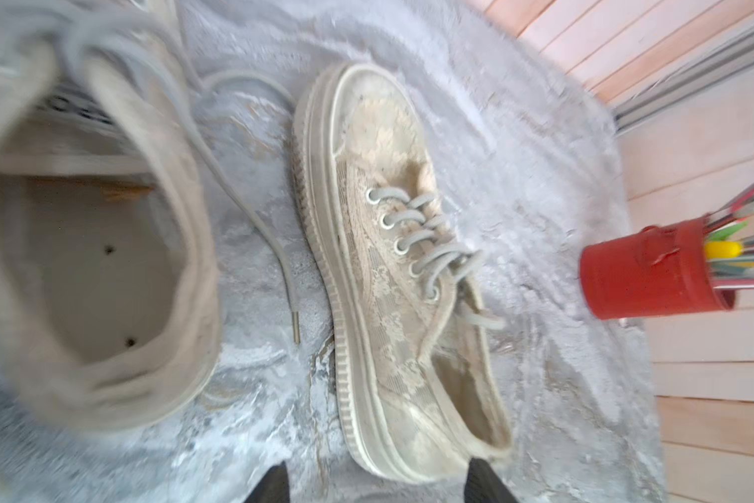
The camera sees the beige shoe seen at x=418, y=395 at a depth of 175 millimetres.
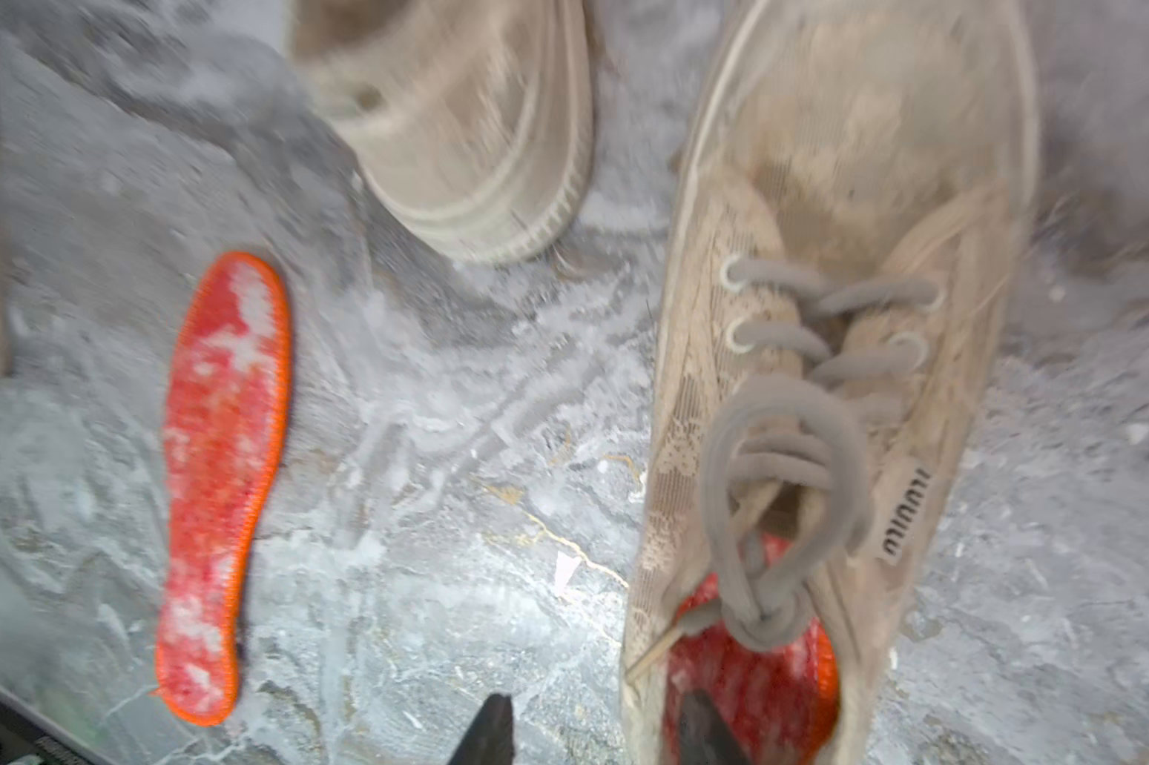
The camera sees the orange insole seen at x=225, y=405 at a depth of 244 millimetres.
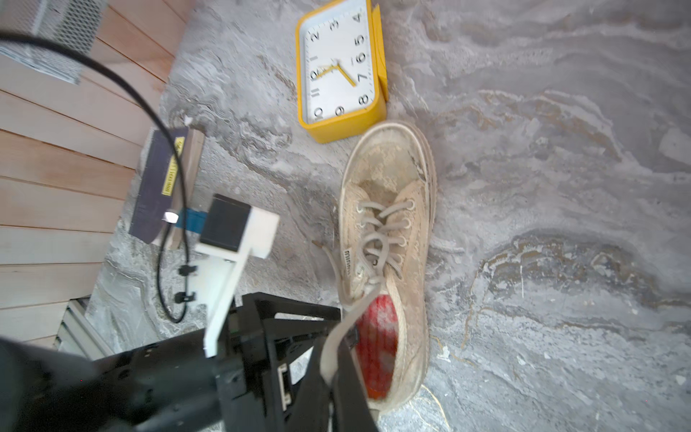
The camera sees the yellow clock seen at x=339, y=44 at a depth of 289 millimetres.
